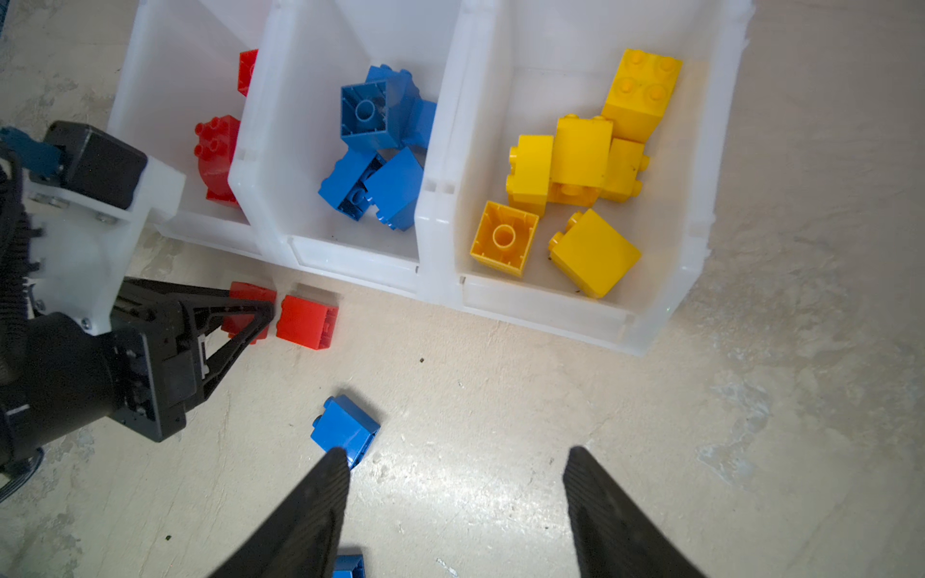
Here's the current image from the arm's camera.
Consider two statements: the blue brick @ <345, 428> is to the right of the square yellow brick @ <592, 254>, and the blue brick @ <345, 428> is to the left of the square yellow brick @ <592, 254>. Which statement fails, the first claim or the second claim?
The first claim
Does a band rising from the image's bottom edge touch the blue brick @ <345, 428> before it touches the square yellow brick @ <592, 254>?
Yes
Suppose the camera faces due south. Is the square yellow brick @ <592, 254> on the west or east side of the blue brick @ <345, 428>?
West
Measuring in pixels up from the bottom edge of the photo, is the blue brick @ <345, 428> at a lesser height than the square yellow brick @ <592, 254>?
Yes
